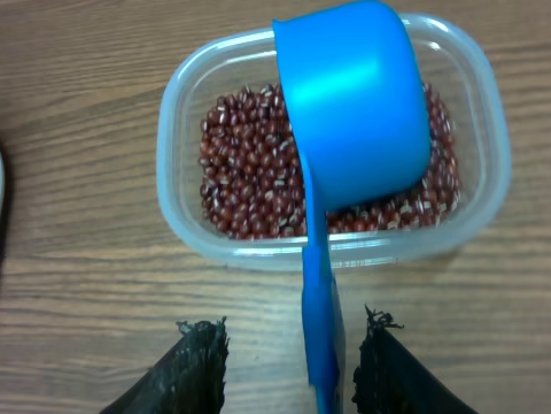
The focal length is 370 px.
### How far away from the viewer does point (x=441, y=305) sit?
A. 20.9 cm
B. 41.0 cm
A.

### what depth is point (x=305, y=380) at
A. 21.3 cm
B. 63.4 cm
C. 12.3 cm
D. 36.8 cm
A.

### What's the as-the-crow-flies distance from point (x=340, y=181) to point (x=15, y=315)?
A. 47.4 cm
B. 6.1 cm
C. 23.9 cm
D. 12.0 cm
C.

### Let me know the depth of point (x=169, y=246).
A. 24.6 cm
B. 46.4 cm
A.

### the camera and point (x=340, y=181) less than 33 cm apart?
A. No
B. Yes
B.

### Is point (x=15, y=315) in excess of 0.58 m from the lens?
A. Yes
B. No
B.

